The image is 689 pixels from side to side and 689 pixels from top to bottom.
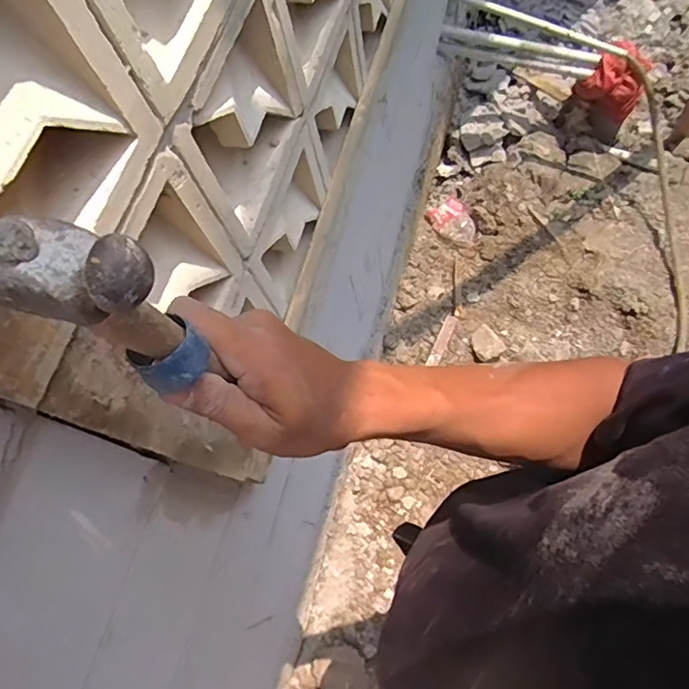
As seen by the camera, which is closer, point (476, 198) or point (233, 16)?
point (233, 16)

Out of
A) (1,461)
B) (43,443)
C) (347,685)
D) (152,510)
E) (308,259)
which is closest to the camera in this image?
(1,461)

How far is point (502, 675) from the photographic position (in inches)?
9.57

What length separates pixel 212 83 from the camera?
16.67 inches

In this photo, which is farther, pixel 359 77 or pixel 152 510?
pixel 359 77

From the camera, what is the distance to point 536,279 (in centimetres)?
152.2

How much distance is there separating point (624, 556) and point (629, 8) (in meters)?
2.362

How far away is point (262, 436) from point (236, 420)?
0.017 m

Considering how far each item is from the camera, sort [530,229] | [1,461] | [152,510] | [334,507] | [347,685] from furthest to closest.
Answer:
[530,229] > [334,507] > [347,685] > [152,510] > [1,461]

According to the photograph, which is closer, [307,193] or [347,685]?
[307,193]

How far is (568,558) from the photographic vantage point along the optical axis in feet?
0.805

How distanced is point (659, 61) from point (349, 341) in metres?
1.475

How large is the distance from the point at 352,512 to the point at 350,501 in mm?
26

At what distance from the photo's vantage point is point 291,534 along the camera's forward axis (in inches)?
40.80

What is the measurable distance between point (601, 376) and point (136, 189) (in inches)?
13.86

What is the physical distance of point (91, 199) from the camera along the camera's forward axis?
0.343m

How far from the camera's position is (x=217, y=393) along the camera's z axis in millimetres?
291

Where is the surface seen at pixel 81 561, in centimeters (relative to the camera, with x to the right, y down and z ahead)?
(-18.6, 15.3, 40.9)

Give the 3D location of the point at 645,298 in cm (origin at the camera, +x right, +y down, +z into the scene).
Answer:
(79.7, -12.3, 142.5)

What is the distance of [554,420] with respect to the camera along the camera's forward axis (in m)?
0.389

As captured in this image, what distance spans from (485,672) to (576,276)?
138.5cm

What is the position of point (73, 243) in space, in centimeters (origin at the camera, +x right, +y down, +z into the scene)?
(-9.1, -3.4, 18.9)

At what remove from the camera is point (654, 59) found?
1751mm
